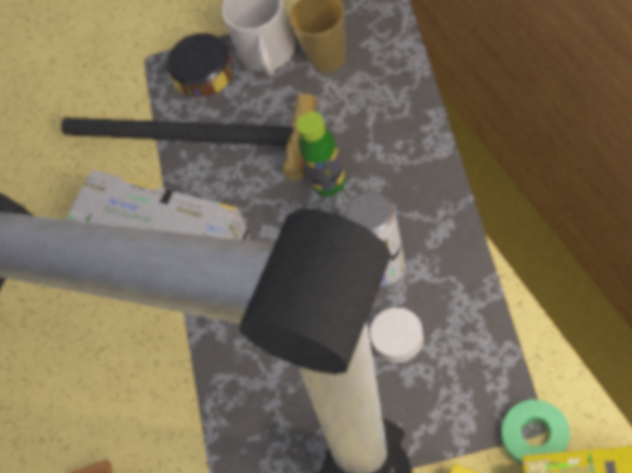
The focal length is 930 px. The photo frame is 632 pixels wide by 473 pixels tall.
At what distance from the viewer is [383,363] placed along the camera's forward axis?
1.031 m

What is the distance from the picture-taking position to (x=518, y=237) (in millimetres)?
1947

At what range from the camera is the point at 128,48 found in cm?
131.3

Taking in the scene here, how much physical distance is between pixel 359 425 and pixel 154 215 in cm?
48.6

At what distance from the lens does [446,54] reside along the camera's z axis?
6.538 ft

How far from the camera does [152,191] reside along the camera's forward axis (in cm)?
111.3

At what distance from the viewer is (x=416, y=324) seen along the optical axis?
102.3 centimetres

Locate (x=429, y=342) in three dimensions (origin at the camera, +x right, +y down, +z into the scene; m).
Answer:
(0.128, 0.119, 1.033)

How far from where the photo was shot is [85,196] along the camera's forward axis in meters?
1.126

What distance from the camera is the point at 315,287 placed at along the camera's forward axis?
494 mm

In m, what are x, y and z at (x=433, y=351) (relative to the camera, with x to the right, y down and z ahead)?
(0.132, 0.129, 1.027)

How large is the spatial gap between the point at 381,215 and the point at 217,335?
0.846 feet

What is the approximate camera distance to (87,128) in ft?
4.035

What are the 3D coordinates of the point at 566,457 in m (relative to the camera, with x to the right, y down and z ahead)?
(0.244, 0.215, 0.881)
